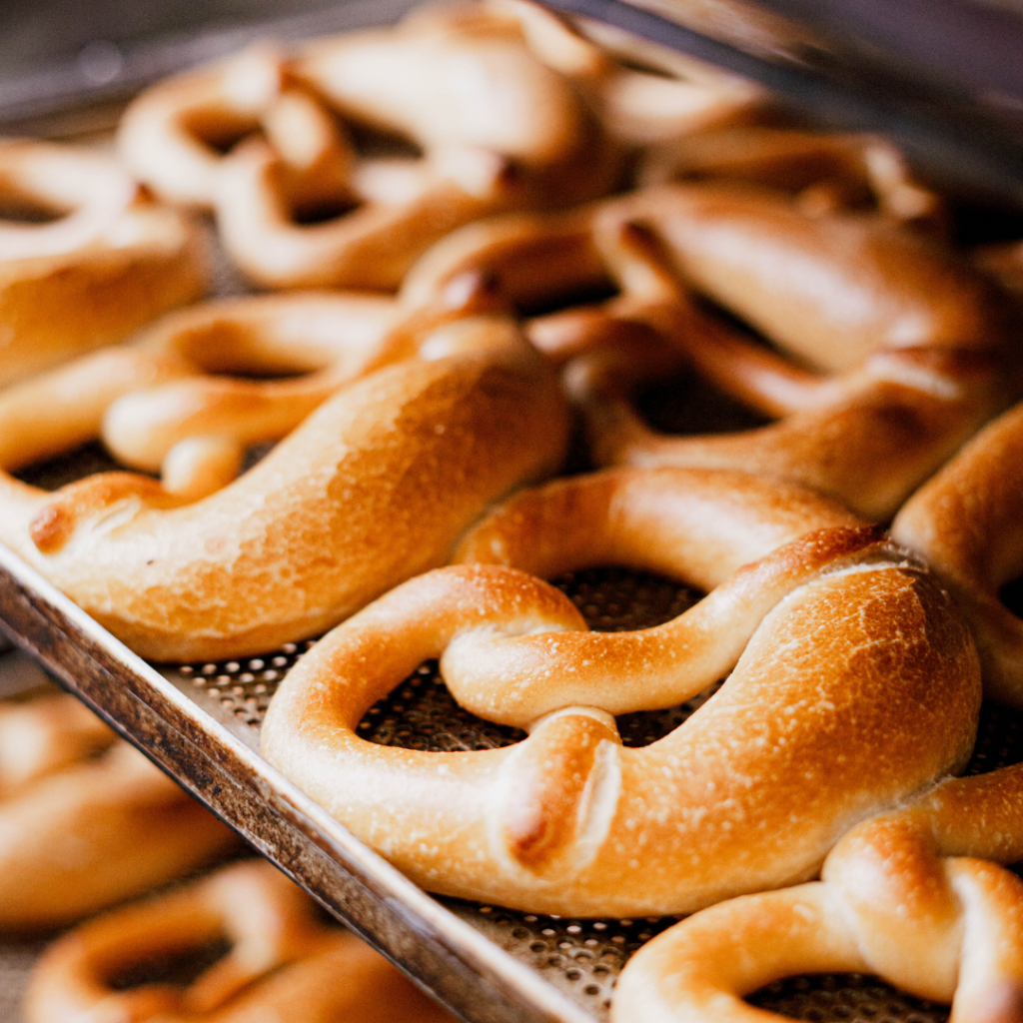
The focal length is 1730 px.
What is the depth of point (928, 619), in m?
0.353
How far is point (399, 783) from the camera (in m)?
0.333
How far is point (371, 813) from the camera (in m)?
0.332
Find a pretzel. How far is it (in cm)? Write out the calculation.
Pixel: (579, 680)
Edge pixels: (272, 762), (973, 649)
Apparent span = sqrt((973 - 272)**2 + (762 - 649)**2) = 710 px
Real span ~ 14.0 cm
Distance from the camera = focal length * real span / apparent span = 1730 * 14.0 / 710 = 34.1 cm
